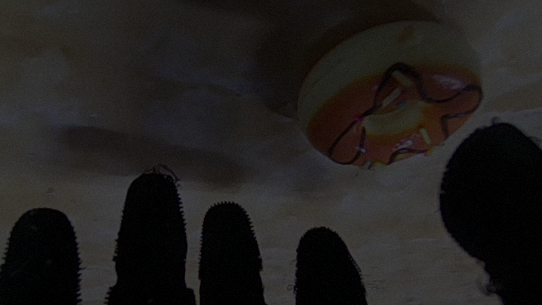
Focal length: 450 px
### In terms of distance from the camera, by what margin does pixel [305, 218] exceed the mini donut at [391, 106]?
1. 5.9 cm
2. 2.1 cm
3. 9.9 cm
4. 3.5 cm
3. 9.9 cm

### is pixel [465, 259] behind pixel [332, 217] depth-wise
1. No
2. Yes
2. Yes

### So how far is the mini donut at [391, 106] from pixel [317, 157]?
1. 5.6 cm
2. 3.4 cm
1. 5.6 cm

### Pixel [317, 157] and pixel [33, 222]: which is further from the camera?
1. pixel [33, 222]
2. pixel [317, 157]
2. pixel [317, 157]

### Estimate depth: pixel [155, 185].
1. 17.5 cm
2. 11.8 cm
2. 11.8 cm

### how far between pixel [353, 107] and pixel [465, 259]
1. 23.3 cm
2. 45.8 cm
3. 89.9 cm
1. 23.3 cm

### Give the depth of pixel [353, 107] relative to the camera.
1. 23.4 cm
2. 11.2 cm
2. 11.2 cm

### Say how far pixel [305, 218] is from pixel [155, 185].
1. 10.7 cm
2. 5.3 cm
1. 10.7 cm

